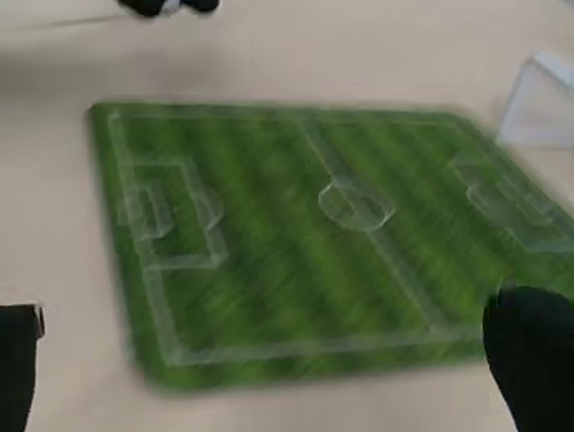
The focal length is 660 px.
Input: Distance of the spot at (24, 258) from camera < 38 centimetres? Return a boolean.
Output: True
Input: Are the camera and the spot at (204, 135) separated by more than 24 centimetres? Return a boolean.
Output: True
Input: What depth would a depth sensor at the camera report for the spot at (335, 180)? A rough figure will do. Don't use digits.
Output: Thirty-two centimetres
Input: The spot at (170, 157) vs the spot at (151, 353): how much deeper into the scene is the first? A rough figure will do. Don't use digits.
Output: Ten centimetres
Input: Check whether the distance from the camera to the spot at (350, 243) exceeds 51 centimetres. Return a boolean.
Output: False
